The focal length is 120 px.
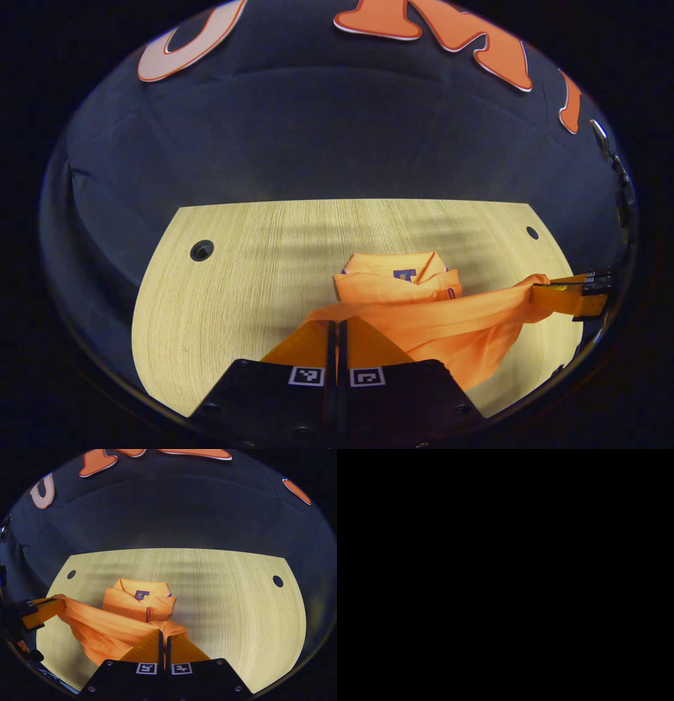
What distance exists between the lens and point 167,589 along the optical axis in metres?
0.324

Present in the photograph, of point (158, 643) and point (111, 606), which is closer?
point (158, 643)

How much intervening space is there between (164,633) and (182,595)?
20.0 centimetres

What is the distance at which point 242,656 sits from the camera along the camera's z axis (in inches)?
7.13

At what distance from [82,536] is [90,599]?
1.003 ft

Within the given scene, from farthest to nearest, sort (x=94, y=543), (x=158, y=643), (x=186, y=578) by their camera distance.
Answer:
1. (x=94, y=543)
2. (x=186, y=578)
3. (x=158, y=643)

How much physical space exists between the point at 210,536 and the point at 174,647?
368 mm

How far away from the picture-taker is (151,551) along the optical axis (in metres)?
0.458

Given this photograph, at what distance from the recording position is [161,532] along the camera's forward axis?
1.229 feet

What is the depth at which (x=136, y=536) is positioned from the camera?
0.396 m

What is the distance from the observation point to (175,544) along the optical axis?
0.422m

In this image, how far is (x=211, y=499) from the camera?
0.743 feet

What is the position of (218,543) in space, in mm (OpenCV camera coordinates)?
(177, -129, 382)

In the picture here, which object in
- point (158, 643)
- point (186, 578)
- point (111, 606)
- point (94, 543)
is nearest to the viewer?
point (158, 643)

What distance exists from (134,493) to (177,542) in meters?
0.243

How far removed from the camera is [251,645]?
7.67 inches

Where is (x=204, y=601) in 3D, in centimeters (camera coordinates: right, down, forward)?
(9.5, 7.9, 29.9)

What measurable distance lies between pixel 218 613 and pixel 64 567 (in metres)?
0.755

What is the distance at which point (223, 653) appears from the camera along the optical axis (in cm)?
20.0

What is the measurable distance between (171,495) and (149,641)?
33.1 centimetres

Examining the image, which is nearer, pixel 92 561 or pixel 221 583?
pixel 221 583

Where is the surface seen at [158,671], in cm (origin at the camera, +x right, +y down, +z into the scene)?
(-0.6, 7.5, 5.6)

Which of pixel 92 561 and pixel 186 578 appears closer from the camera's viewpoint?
pixel 186 578
